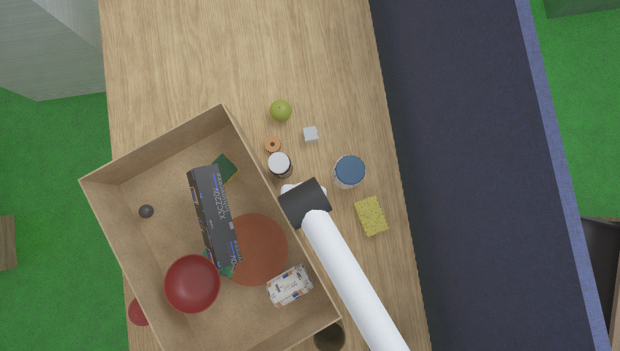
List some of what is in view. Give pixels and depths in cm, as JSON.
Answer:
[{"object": "jar", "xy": [280, 165], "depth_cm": 85.7}, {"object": "cube", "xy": [311, 134], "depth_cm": 96.6}, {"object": "gear", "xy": [271, 141], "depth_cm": 98.3}]

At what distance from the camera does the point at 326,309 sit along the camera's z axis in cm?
89.7

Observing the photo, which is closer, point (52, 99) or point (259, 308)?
point (259, 308)

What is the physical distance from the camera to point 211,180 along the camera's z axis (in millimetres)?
755

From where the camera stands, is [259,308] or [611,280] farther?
[611,280]

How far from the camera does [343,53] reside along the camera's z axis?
103.3 centimetres

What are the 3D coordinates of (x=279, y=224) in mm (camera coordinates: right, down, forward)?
(-88, 141, 975)

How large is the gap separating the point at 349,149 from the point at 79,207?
4.805ft

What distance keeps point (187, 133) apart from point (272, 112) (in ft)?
0.780

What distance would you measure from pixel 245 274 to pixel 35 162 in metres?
1.474

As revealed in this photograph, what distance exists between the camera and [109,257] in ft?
5.450

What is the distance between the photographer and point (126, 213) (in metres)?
0.945

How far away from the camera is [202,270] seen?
0.876 metres

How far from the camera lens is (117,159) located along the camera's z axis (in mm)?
828

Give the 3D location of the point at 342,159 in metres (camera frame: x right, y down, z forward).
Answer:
(0.083, -0.042, 0.864)

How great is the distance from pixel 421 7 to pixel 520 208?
52.3cm

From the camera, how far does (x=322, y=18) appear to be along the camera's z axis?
104.5 cm

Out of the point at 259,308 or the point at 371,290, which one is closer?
the point at 371,290
